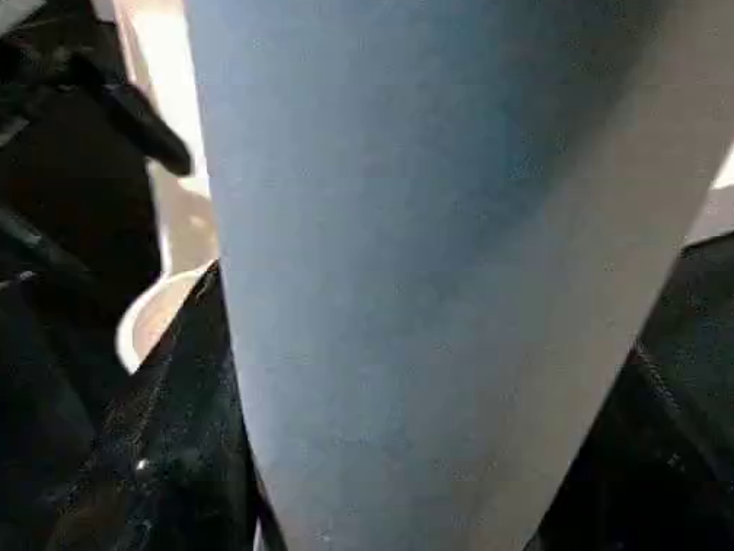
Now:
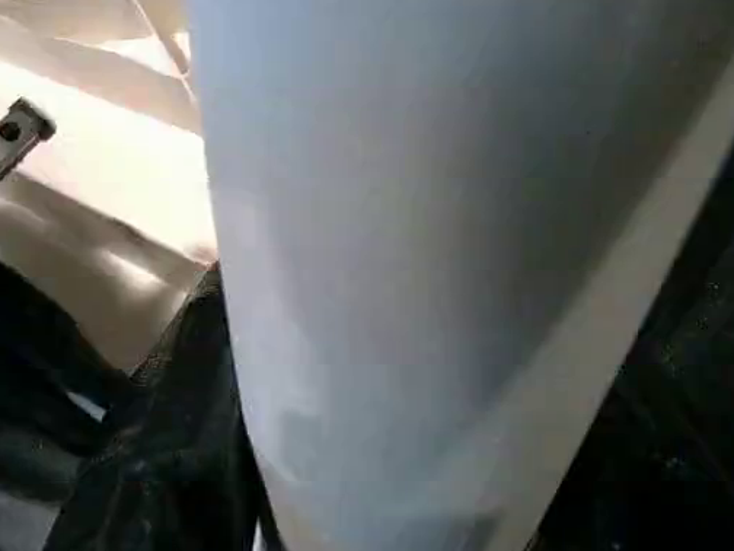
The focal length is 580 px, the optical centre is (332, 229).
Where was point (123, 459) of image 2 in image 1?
on the gripper
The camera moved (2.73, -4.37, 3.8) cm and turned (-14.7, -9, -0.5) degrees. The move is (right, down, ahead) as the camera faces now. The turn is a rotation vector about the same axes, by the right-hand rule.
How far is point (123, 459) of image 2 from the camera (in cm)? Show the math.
Same point in image 1: it moves with the camera, so can't triangulate
Estimated depth ≈ 6.1 cm
